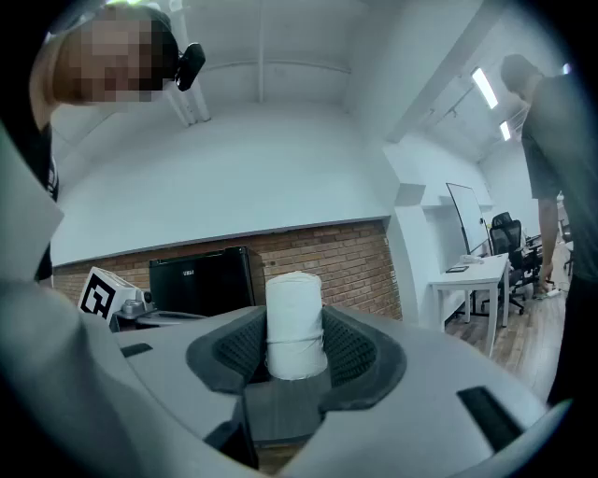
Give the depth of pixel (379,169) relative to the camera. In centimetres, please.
113.3 cm
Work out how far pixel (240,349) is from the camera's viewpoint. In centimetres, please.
6.5 cm
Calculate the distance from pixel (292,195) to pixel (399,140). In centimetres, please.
128.6 cm
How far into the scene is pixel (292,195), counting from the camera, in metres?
1.037 m
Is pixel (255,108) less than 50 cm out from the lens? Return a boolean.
false
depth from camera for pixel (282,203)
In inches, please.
39.7 in
